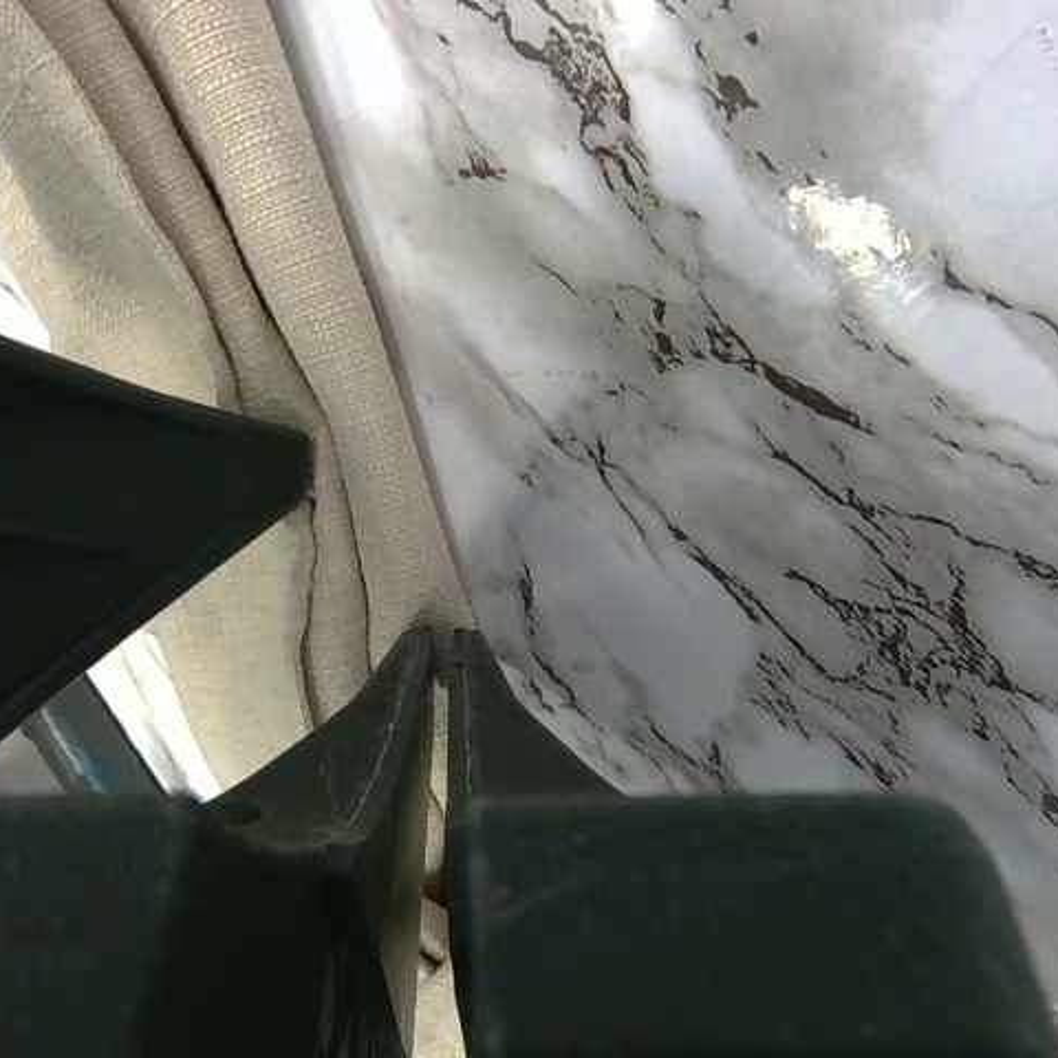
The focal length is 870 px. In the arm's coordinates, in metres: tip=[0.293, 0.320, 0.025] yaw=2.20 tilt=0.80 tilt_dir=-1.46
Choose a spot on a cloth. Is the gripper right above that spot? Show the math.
Cloth: at (126, 142)
Going straight down, the gripper lands at: (475, 626)
Offset right in the picture ≈ -0.057 m
Offset up in the picture ≈ 0.078 m
Picture right, in the arm's axes = (cos(yaw), sin(yaw)) = (cos(2.20), sin(2.20)) = (-0.589, 0.808)
Picture up, in the arm's axes = (-sin(yaw), cos(yaw)) = (-0.808, -0.589)
Move = offset right × picture right + offset up × picture up = -0.057 × (-0.589, 0.808) + 0.078 × (-0.808, -0.589) = (-0.029, -0.092) m
Target = tip + move = (0.293, 0.320) + (-0.029, -0.092) = (0.264, 0.228) m
Length of the move = √((-0.029)² + (-0.092)²) = 0.096 m
Lined up (within 0.02 m)? 0.096 ≥ 0.02, so no
